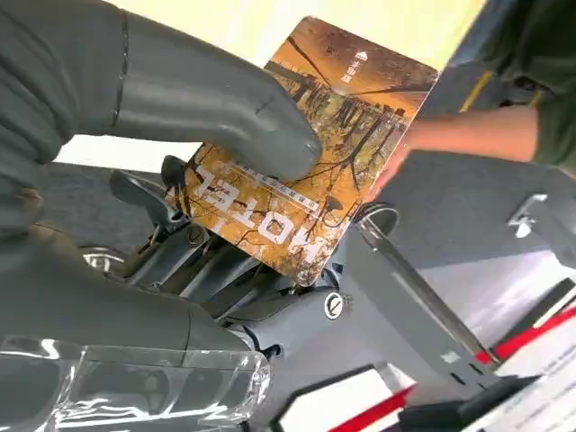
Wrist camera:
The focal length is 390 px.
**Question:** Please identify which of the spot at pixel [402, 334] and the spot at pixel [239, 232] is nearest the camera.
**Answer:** The spot at pixel [239, 232]

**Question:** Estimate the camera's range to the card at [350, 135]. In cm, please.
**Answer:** Approx. 12.3 centimetres

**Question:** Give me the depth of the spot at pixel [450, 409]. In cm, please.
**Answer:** Approx. 97.8 centimetres

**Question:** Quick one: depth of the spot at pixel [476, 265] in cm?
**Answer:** Approx. 329.2 centimetres

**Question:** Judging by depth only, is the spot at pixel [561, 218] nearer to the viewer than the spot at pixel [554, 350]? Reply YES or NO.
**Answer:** YES

